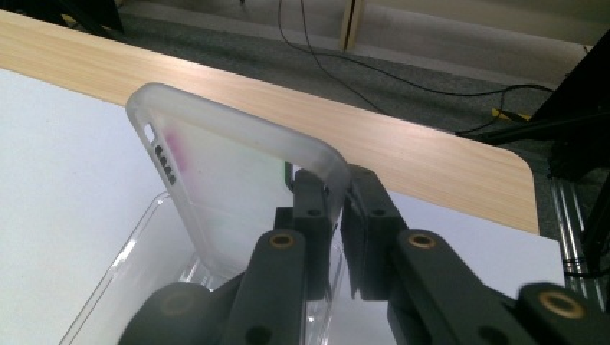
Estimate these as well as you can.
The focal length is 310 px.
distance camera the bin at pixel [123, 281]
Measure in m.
0.203 metres.
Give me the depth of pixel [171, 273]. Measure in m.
0.207 metres.
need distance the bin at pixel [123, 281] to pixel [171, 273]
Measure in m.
0.031 metres.
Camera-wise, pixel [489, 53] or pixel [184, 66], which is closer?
Pixel [184, 66].
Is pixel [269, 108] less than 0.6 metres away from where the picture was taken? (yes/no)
Yes.
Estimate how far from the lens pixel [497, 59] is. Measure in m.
1.494 metres.
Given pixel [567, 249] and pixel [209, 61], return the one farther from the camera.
Pixel [209, 61].
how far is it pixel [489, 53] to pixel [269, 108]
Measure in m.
1.600 metres.
